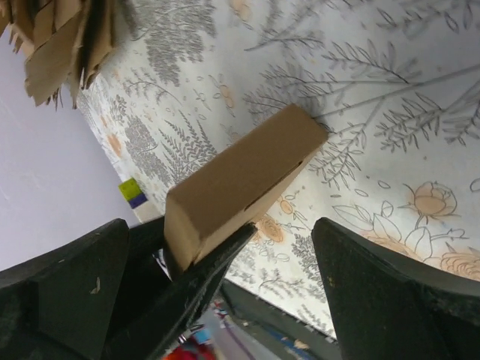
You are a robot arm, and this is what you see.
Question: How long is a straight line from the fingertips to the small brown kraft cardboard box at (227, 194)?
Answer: 17mm

